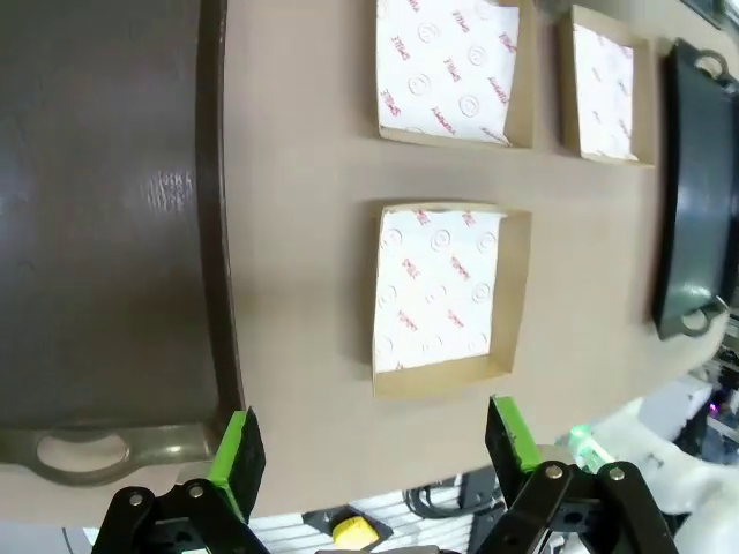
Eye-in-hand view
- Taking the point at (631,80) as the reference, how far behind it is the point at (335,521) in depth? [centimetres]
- 17.6 cm
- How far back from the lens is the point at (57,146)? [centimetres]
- 21.0 cm
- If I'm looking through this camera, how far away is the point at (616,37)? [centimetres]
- 33.0 cm
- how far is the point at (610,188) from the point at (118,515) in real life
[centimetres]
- 46.0 cm
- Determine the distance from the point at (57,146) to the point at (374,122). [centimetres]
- 22.3 cm
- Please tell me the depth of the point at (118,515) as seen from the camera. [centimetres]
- 7.3 cm
